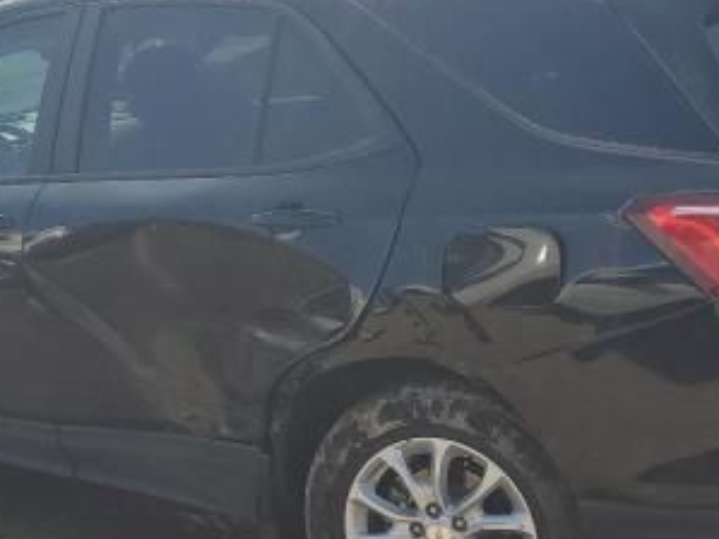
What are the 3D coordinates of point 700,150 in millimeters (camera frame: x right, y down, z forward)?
(728, -253, 2813)

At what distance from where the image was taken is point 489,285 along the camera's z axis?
2.97 metres

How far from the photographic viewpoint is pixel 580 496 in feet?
9.76

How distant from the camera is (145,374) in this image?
12.0ft

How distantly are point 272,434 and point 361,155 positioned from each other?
0.79 m

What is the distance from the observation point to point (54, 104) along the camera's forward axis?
12.8 ft

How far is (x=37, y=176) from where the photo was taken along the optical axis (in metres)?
3.90

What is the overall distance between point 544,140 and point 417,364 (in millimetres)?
611

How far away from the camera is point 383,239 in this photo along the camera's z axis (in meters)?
3.12

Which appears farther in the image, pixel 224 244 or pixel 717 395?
pixel 224 244

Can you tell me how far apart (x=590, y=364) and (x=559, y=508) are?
381 mm

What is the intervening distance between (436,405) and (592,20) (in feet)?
3.16

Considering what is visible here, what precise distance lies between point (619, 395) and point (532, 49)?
0.84 meters

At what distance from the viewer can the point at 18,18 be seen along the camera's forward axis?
407 cm

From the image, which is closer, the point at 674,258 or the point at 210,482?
the point at 674,258

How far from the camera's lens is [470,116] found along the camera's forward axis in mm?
3092

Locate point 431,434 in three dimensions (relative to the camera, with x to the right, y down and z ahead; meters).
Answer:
(0.17, 0.40, 3.14)

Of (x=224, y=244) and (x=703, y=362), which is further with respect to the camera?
(x=224, y=244)

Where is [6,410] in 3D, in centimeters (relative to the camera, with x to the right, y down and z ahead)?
(-112, 44, 408)

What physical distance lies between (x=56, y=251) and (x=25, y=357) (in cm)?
39

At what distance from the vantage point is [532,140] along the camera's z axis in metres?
2.99
